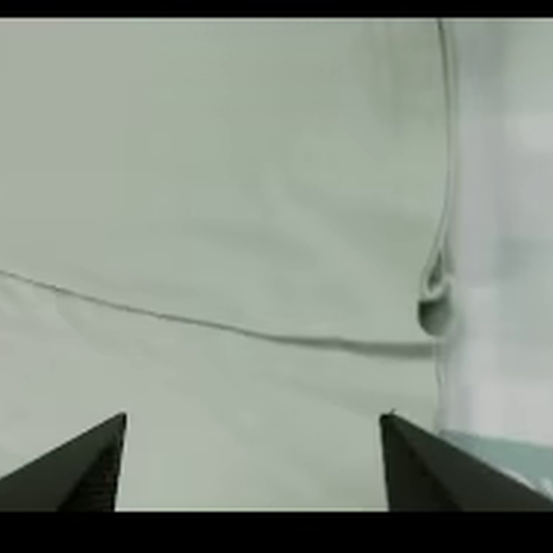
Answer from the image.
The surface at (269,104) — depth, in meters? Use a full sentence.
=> The camera sees the surface at (269,104) at a depth of 0.262 metres.
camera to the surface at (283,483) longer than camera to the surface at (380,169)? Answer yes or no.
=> yes
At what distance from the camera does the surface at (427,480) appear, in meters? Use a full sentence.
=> The camera sees the surface at (427,480) at a depth of 0.159 metres.
